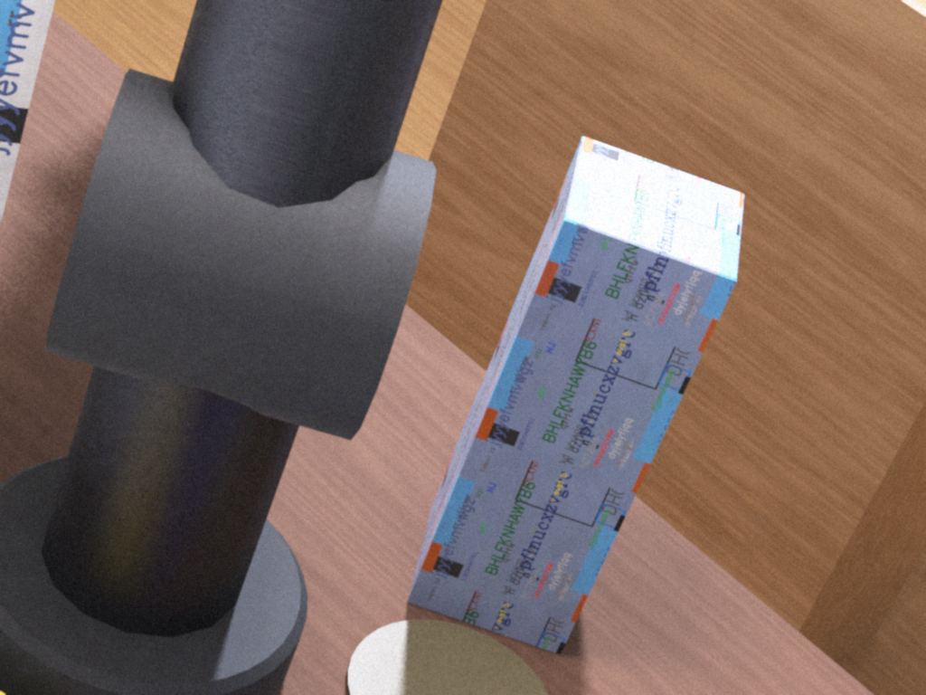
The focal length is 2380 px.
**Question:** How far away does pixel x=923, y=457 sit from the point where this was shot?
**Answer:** About 85.3 in

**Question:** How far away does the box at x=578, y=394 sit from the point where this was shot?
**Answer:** About 37.4 in

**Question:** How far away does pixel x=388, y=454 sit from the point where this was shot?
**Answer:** About 43.3 in

